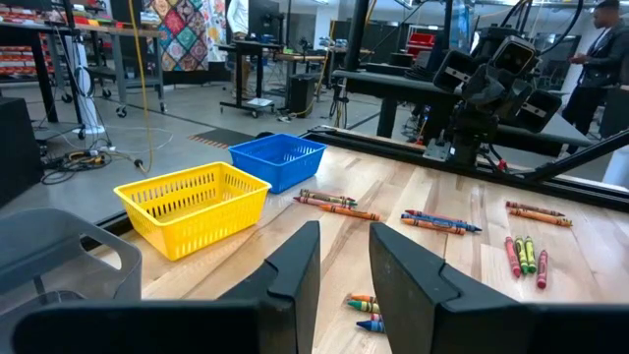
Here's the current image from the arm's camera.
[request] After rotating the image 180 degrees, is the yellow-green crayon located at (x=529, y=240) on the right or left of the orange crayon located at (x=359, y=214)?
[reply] Left
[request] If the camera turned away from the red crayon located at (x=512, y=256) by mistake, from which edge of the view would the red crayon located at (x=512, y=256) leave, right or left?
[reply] Right
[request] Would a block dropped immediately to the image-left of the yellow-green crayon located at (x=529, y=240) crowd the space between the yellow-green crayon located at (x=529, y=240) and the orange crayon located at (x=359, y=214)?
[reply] Yes
